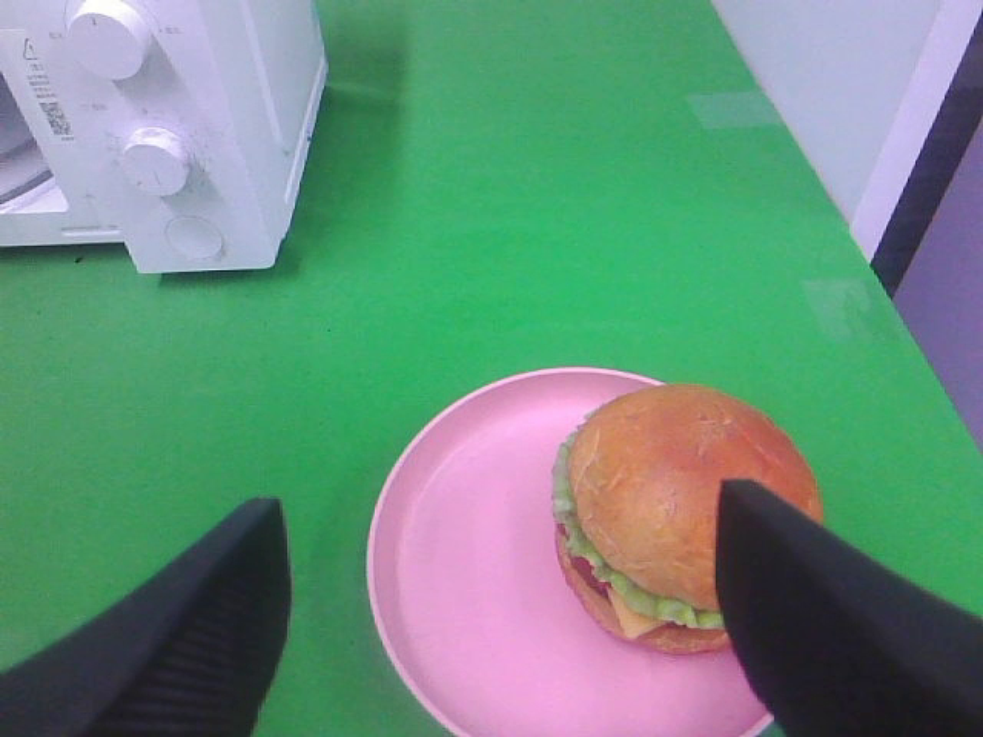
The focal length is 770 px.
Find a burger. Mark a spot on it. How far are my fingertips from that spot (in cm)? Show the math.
Where the fingertips would meet: pixel (494, 540), depth ≈ 12.0 cm
Burger: pixel (684, 515), depth ≈ 30.2 cm
Ahead = object depth - fingertip depth = 30.2 - 12.0 = 18.2 cm
Right of the fingertips ≈ 7.5 cm
Down from the fingertips ≈ 3.7 cm
Straight-line distance = √(ahead² + right² + down²) = √(18.2² + 7.5² + 3.7²) = 20.0 cm
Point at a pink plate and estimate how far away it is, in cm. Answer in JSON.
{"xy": [463, 584], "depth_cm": 38.2}
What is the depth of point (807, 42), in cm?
61.5
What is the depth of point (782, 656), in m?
0.10
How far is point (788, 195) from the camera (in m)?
0.59
